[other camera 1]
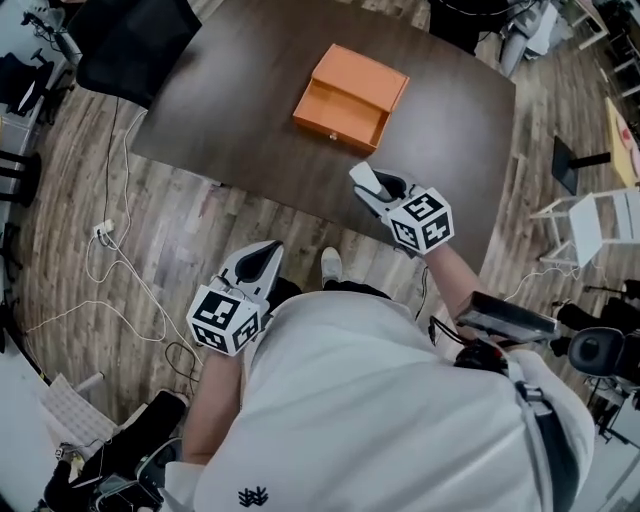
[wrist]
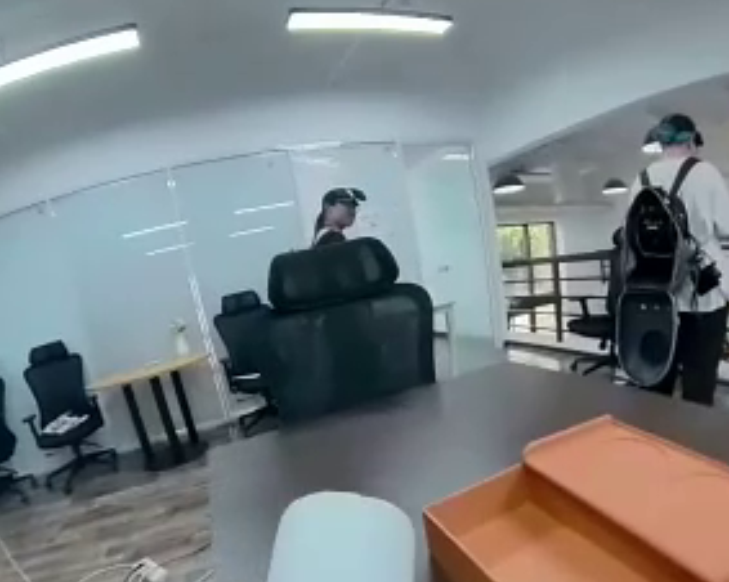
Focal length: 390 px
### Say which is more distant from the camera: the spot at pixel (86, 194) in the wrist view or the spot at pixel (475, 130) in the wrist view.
spot at pixel (475, 130) in the wrist view

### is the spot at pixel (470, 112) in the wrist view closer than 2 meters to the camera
No.

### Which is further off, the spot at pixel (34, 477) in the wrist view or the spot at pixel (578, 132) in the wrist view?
spot at pixel (578, 132) in the wrist view

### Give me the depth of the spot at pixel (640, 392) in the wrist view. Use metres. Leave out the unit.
0.68

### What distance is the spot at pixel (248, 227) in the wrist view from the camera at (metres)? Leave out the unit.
3.68

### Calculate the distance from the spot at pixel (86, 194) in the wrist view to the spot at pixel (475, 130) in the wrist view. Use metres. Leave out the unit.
4.13

